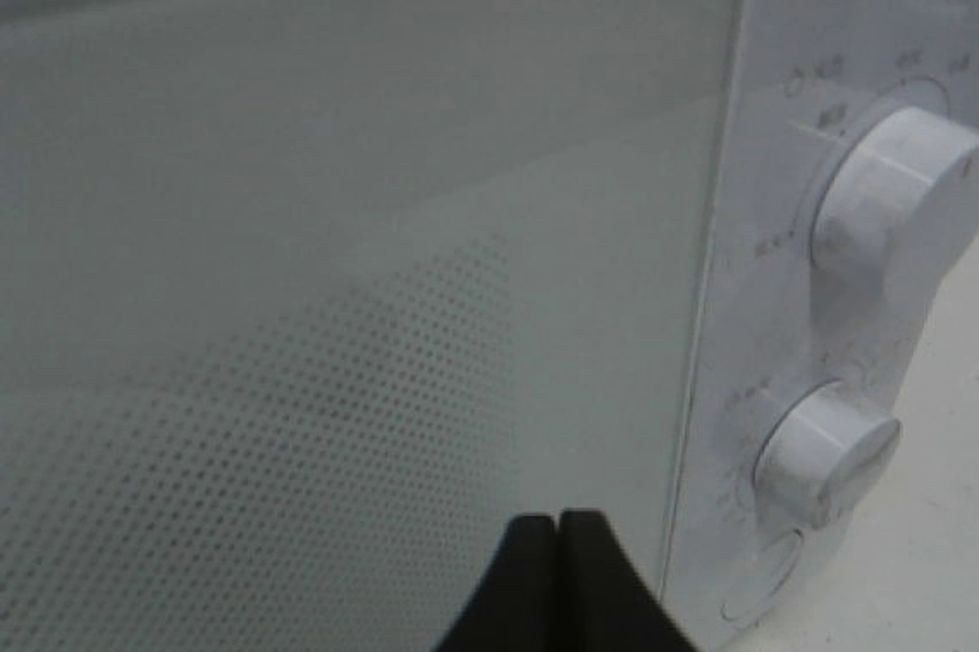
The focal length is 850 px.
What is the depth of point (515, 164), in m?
0.117
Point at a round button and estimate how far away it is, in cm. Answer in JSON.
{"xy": [912, 193], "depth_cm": 16.3}
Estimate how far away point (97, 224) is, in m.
0.085
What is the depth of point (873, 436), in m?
0.211
